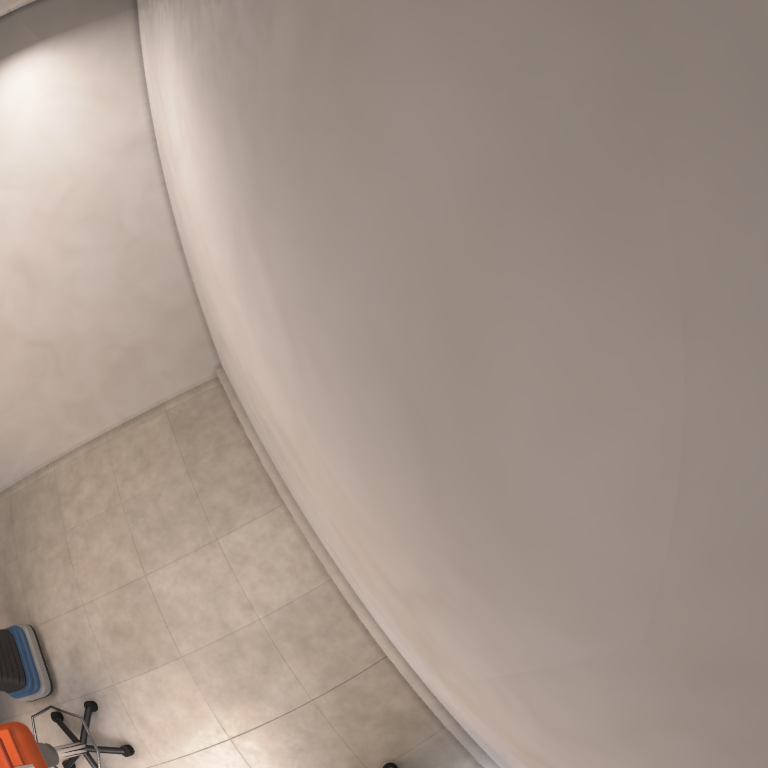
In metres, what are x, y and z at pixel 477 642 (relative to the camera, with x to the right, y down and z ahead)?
(0.148, 0.411, 0.499)

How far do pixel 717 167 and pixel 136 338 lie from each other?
2.891 m

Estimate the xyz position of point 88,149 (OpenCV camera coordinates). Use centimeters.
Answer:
(-152.1, -120.7, 128.3)

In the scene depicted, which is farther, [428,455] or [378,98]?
[428,455]

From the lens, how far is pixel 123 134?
4.457 ft

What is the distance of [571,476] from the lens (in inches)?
7.89

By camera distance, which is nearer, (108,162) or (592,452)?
(592,452)

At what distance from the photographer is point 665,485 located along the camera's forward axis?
0.471 ft

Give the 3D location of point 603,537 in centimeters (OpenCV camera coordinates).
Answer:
(13.3, 9.3, 19.3)

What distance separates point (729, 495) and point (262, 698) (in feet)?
8.220

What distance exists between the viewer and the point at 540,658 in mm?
333

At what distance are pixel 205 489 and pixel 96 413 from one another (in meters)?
1.135

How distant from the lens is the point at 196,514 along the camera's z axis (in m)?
2.311

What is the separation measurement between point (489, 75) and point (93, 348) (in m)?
2.830

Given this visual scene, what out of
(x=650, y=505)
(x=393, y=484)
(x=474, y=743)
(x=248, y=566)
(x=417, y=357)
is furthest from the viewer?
(x=248, y=566)

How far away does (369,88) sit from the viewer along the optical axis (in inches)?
7.50

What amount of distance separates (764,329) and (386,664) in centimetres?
243.0

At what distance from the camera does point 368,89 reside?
0.192 metres

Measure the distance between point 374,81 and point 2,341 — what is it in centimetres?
276.2

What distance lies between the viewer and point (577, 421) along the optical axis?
181 millimetres

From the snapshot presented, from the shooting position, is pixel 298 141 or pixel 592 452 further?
pixel 298 141

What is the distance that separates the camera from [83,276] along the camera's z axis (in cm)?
173.7

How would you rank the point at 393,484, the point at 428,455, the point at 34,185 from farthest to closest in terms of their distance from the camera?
1. the point at 34,185
2. the point at 393,484
3. the point at 428,455
